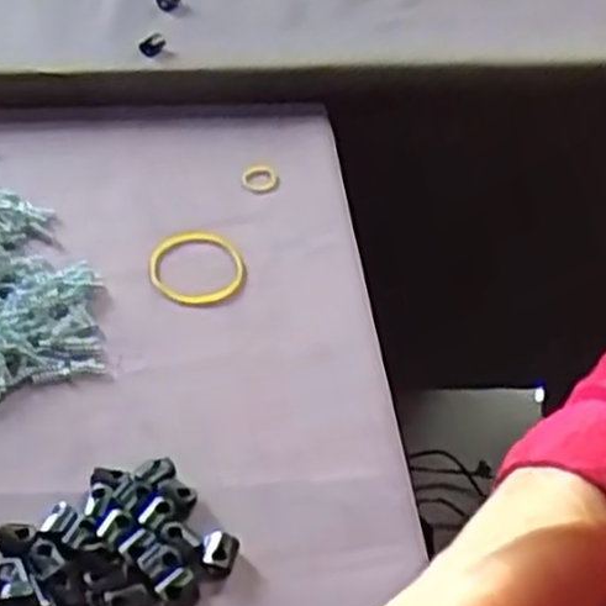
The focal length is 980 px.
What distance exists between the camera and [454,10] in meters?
0.664

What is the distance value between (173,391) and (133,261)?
90 millimetres

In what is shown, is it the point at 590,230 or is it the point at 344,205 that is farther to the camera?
the point at 590,230

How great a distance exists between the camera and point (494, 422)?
96.9cm

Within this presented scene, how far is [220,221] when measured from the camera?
19.74 inches

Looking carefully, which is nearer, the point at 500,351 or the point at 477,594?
the point at 477,594

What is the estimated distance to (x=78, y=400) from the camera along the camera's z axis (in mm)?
403

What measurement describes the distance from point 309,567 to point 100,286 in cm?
17.5

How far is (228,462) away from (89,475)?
55mm

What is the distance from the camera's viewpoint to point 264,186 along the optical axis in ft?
1.730

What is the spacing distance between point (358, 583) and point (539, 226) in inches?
16.76

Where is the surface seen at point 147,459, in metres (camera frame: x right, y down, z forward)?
(-0.061, 0.061, 0.377)

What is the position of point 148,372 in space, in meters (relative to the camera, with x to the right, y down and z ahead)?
(-0.066, 0.030, 0.416)

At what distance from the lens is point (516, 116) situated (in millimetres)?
630

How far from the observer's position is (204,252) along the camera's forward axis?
47.7 centimetres

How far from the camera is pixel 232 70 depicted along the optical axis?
23.03 inches

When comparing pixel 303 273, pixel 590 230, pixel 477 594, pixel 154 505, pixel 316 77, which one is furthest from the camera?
pixel 590 230

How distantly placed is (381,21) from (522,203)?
15.8 centimetres

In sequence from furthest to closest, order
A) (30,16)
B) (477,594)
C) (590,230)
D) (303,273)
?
(590,230) → (30,16) → (303,273) → (477,594)

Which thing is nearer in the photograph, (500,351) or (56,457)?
(56,457)

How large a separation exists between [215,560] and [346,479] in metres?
0.066

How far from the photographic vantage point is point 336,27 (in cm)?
62.2

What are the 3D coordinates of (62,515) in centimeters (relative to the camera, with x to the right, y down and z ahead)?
(-8.8, 7.8, 34.8)
